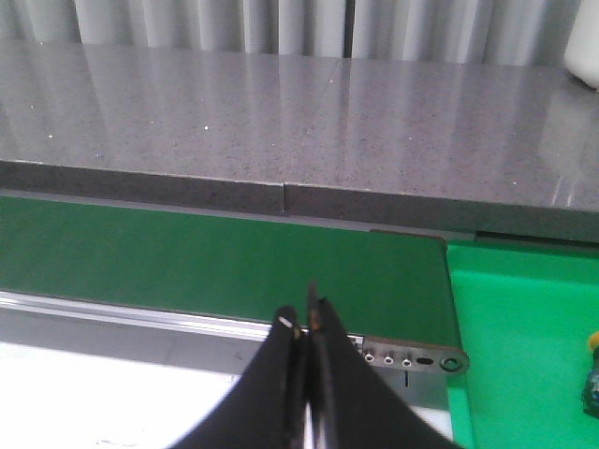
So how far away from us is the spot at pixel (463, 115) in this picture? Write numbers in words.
Seventy-four centimetres
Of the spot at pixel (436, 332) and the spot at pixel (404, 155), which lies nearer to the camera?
The spot at pixel (436, 332)
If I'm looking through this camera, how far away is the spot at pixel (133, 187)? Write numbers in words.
Fifty-seven centimetres
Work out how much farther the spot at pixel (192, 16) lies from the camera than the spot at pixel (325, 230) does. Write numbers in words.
Sixty-one centimetres
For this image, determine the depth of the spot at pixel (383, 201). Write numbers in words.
Fifty-two centimetres
